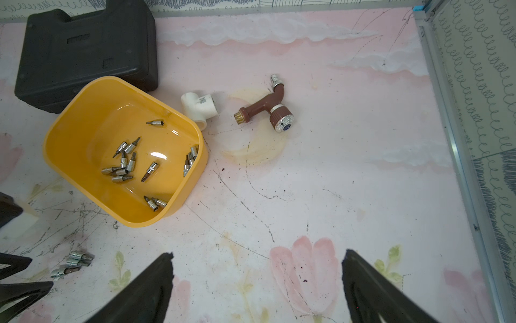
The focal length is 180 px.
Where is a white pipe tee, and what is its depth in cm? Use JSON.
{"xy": [199, 108], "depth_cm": 31.7}
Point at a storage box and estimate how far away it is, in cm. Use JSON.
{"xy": [83, 112], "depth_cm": 31.7}
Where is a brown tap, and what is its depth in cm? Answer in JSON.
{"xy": [268, 108], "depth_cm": 32.6}
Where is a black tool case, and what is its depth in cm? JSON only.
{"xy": [83, 50], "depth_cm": 32.8}
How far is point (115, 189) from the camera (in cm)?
31.1
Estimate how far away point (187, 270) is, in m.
0.284
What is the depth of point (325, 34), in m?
0.386
